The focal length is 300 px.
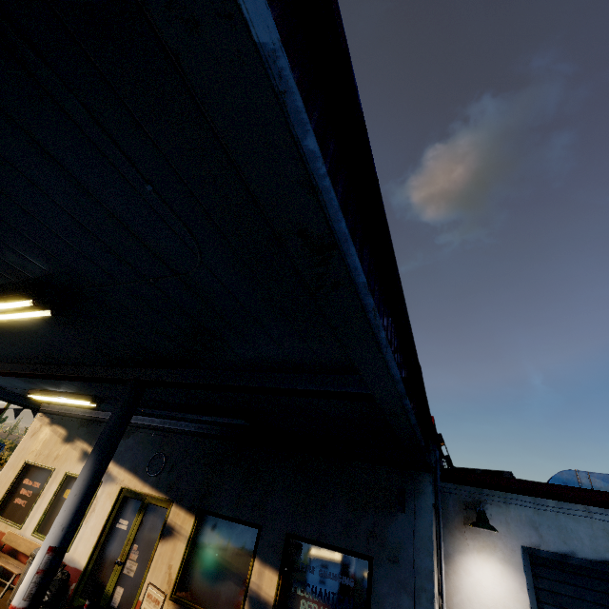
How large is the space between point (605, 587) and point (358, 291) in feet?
23.9

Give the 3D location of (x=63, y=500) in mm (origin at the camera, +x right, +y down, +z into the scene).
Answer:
(-6870, 5596, 8672)

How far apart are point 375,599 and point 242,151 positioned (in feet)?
22.6

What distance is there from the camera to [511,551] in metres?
5.41

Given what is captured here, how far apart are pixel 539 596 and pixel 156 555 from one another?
24.5ft

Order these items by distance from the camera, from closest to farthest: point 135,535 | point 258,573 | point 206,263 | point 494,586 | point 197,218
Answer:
point 197,218
point 206,263
point 494,586
point 258,573
point 135,535

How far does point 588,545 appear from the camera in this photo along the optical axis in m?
5.12

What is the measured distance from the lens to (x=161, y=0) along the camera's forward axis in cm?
77

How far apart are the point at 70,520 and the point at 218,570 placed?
12.9ft

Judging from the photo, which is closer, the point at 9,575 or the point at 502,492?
the point at 502,492

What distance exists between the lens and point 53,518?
8.45m

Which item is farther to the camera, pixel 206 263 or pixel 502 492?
pixel 502 492

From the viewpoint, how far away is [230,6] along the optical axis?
0.75m

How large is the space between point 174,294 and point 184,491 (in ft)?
22.7

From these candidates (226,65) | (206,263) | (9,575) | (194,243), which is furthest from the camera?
(9,575)

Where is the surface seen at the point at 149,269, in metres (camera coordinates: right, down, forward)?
(-1.20, -0.27, 2.37)

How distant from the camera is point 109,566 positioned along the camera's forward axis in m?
7.13

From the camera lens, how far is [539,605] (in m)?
5.05

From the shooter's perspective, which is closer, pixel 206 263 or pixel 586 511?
pixel 206 263

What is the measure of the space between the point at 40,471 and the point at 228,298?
11858mm

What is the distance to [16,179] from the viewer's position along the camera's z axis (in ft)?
5.99

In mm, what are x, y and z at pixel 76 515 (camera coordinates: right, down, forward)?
(-2782, 2573, 3717)

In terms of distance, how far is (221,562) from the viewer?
20.6 ft
